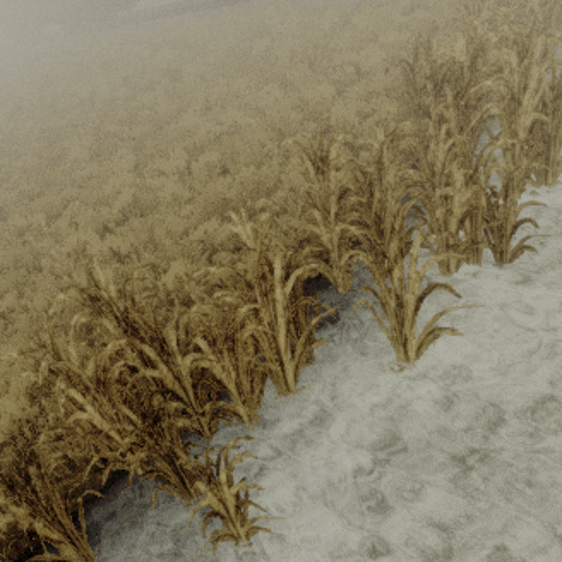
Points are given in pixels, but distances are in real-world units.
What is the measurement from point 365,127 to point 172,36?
16.5m

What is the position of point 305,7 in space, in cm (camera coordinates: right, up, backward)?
(64, 894, -1851)

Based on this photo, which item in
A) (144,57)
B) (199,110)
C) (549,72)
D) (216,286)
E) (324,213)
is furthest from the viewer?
(144,57)

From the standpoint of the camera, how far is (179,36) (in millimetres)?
22260

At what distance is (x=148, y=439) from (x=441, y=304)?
3534mm

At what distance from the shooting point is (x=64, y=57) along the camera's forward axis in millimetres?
30676

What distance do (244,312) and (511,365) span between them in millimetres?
2594

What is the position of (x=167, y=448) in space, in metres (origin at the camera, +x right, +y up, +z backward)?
(-0.97, -1.39, -4.45)

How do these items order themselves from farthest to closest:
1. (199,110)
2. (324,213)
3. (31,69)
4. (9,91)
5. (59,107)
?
1. (31,69)
2. (9,91)
3. (59,107)
4. (199,110)
5. (324,213)

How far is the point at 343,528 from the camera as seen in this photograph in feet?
14.9

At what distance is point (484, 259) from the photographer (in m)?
6.76

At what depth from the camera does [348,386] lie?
223 inches

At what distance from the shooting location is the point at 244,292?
680 cm

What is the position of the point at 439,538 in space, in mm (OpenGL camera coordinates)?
(1149, -1955, -4402)

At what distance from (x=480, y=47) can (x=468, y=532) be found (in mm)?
6185

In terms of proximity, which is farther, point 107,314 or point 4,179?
point 4,179

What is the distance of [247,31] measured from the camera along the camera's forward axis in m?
18.7

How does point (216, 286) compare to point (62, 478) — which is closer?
point (62, 478)

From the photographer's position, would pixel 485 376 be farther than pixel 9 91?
No

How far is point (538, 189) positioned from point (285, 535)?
5.27 meters

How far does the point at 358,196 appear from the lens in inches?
235

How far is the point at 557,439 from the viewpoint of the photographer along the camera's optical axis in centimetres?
486
